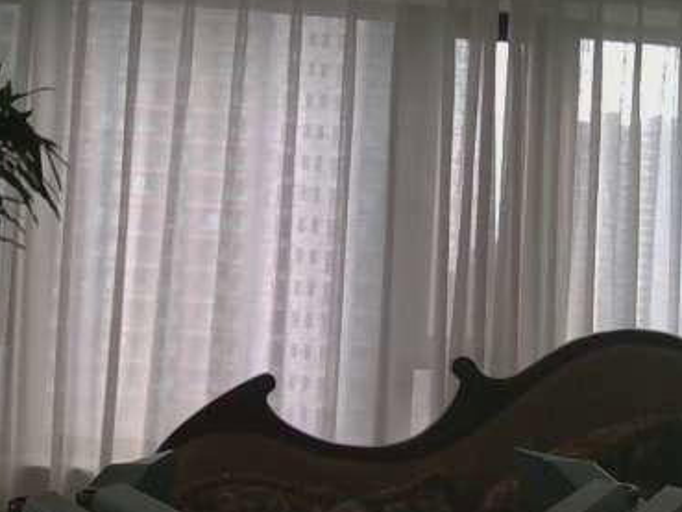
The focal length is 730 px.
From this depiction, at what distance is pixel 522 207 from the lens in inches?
106.82

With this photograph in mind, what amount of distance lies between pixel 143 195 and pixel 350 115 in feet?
2.59

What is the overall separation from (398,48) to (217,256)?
39.20 inches

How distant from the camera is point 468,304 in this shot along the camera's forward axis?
264.7 cm

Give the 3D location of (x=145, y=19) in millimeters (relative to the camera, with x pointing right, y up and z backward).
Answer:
(-698, 840, -2604)

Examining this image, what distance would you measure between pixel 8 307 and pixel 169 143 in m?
0.81

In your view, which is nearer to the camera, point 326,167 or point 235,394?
point 235,394

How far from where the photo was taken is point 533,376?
6.663ft

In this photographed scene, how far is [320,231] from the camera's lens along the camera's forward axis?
2604mm

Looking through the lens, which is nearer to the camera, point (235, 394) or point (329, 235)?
point (235, 394)

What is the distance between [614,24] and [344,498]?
206.6 cm

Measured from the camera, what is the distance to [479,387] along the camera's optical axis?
2.02 metres

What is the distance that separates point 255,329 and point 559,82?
56.98 inches

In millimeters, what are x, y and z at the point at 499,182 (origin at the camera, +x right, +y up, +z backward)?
(579, 268, -2713)

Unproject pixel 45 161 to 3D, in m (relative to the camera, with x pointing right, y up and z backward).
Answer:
(-1.027, 0.327, -2.501)

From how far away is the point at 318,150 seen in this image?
2.63 meters

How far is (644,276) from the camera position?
2.74m

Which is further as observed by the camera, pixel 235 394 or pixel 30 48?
pixel 30 48

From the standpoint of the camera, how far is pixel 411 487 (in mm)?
1785

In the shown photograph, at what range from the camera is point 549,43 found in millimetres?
2782

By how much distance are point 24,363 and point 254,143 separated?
1.12 m
